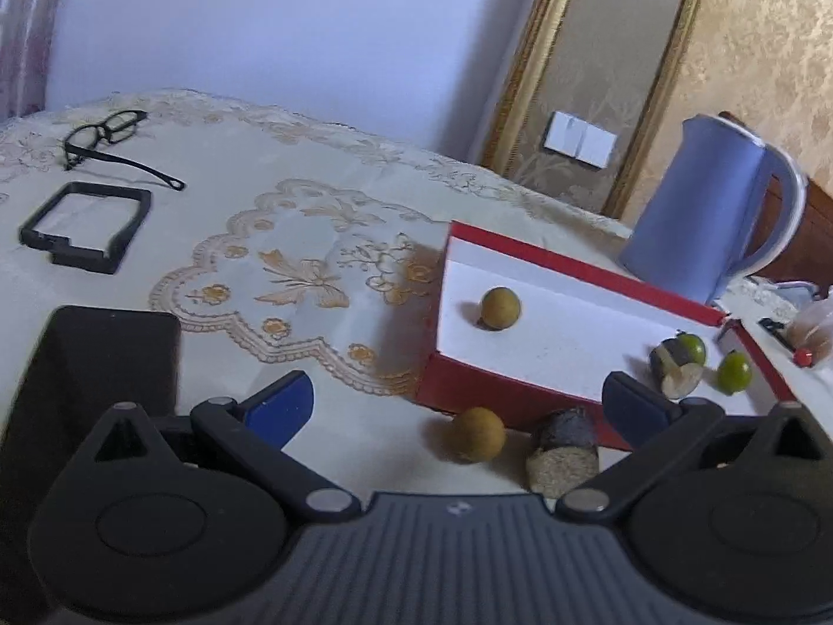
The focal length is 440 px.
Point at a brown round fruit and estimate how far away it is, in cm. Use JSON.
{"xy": [478, 434], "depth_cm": 18.6}
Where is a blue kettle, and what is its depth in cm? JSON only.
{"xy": [703, 216], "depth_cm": 46.3}
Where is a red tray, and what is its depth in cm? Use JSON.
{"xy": [512, 396], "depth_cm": 20.7}
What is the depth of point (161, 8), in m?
0.726
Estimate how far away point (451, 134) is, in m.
1.014
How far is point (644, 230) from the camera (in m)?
0.530
